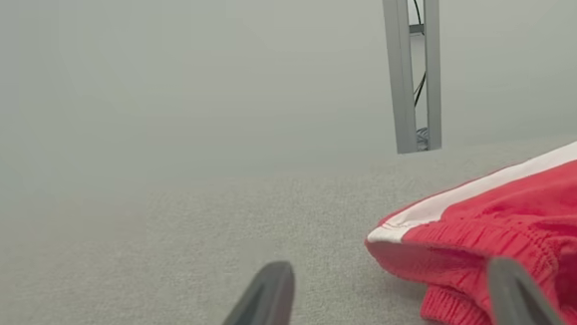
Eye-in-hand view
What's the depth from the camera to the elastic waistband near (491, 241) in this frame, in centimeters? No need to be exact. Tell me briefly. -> Somewhere near 17 centimeters.
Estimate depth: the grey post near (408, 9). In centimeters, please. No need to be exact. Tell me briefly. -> Close to 67 centimeters.
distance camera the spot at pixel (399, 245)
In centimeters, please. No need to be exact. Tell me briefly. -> Roughly 22 centimeters.
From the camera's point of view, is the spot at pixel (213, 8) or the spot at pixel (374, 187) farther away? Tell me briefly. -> The spot at pixel (213, 8) is the more distant one.
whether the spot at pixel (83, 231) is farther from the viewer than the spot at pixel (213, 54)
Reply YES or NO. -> NO
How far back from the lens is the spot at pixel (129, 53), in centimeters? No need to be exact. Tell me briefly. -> Somewhere near 72 centimeters.
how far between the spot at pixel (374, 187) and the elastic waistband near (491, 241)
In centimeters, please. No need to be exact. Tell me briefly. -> 20 centimeters or so.
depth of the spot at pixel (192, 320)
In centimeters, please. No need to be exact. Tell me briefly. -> Around 27 centimeters.
